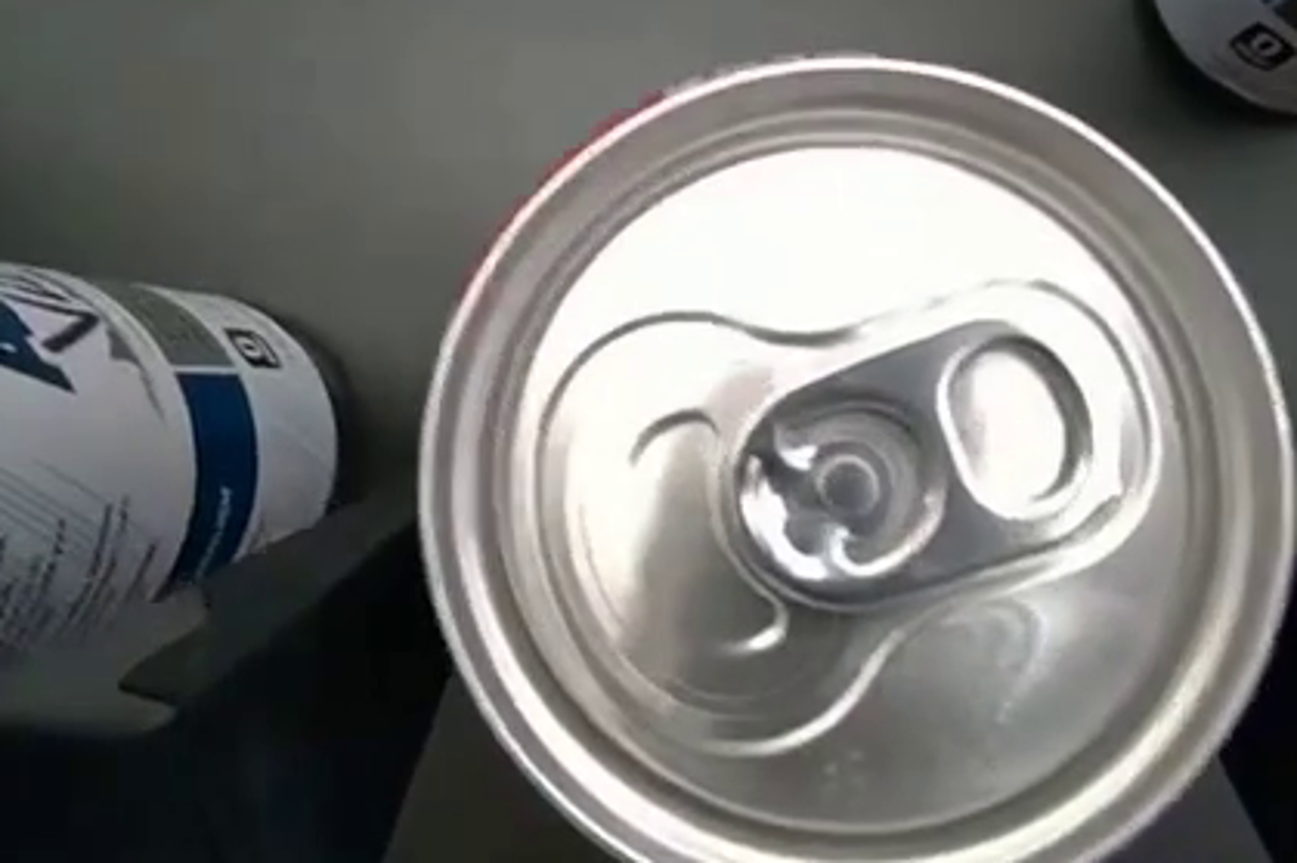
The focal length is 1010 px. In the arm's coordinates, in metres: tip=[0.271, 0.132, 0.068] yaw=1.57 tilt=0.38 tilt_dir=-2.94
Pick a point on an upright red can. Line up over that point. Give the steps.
Upright red can: at (852, 474)
Going straight down, the gripper lands at: (813, 492)
Gap right in the image ≈ 0.002 m
Gap up in the image ≈ 0.007 m
Image right, in the arm's axes = (cos(yaw), sin(yaw)) = (cos(1.57), sin(1.57)) = (0.001, 1.000)
Image up, in the arm's axes = (-sin(yaw), cos(yaw)) = (-1.000, 0.001)
Move = gap right × image right + gap up × image up = 0.002 × (0.001, 1.000) + 0.007 × (-1.000, 0.001) = (-0.007, 0.002) m
Target = tip + move = (0.271, 0.132) + (-0.007, 0.002) = (0.264, 0.134) m
Length of the move = √((-0.007)² + 0.002²) = 0.007 m
Lined up already (within 0.02 m)? 0.007 < 0.02, so yes
